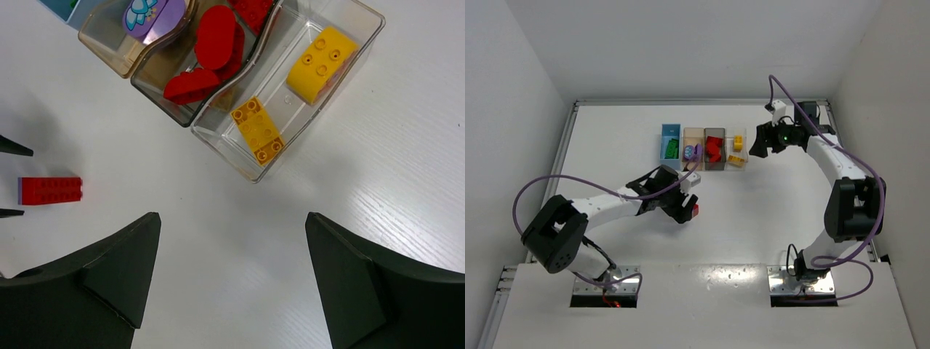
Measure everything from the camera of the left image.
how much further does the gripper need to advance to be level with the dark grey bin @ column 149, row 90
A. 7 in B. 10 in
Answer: A
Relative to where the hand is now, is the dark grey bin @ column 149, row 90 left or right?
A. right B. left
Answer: B
